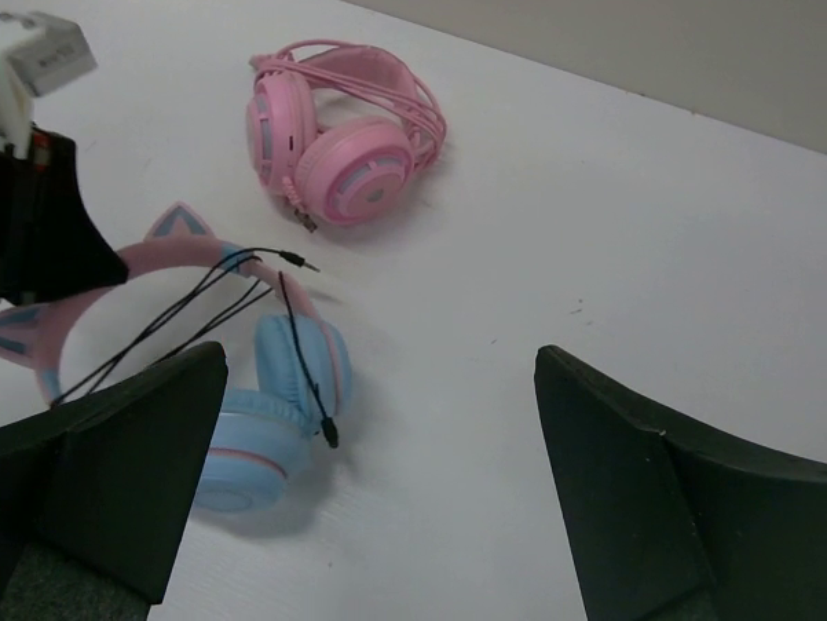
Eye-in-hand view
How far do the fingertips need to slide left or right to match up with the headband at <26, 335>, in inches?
Left 8.9 in.
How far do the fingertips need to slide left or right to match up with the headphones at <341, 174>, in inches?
Left 1.6 in.
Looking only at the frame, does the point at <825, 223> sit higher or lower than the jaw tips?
Higher.
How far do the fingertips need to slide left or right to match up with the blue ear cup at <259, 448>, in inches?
Left 2.8 in.
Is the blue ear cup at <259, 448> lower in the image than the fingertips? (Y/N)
Y.
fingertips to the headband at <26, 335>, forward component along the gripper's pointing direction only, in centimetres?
10.8 cm.
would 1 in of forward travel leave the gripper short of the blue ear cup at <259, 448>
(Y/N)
Y.
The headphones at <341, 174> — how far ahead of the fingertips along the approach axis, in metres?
0.261 m.
